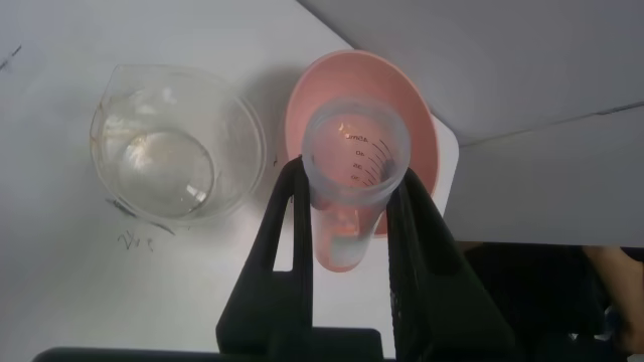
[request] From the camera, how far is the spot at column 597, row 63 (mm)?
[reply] 270 mm
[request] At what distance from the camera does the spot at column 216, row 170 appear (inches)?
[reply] 10.4 in
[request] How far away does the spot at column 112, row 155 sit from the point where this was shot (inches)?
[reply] 9.0 in
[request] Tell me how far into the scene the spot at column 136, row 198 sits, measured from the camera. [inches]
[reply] 9.1 in
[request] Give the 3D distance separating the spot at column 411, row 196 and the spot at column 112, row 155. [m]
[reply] 0.219 m
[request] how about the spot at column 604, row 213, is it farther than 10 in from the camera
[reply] yes
